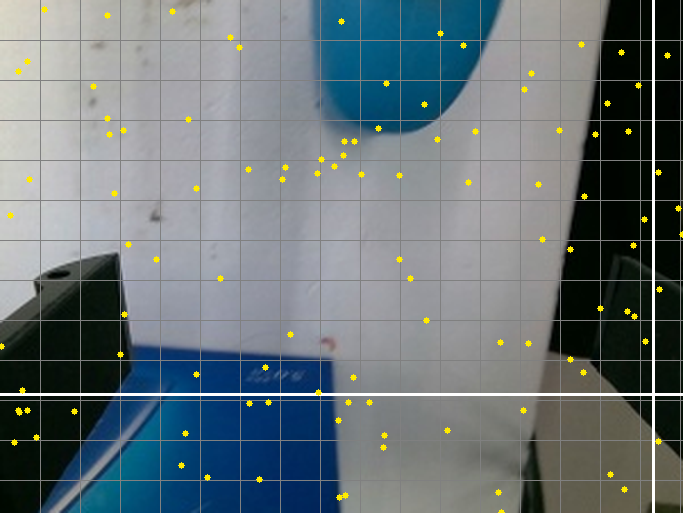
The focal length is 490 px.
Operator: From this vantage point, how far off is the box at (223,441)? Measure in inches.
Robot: Roughly 9.0 in
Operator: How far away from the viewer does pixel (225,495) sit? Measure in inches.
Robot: Roughly 7.6 in
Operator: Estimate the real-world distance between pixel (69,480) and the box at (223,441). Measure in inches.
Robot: Roughly 2.6 in
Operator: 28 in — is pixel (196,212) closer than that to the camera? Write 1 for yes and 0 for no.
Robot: 1
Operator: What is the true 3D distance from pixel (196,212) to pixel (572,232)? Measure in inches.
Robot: Roughly 12.0 in
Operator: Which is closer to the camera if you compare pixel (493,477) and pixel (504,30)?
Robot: Pixel (504,30)
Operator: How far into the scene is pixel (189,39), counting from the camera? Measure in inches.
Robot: Roughly 10.9 in
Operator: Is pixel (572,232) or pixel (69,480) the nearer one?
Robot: Pixel (69,480)
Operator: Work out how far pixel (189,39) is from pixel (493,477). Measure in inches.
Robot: Roughly 13.8 in
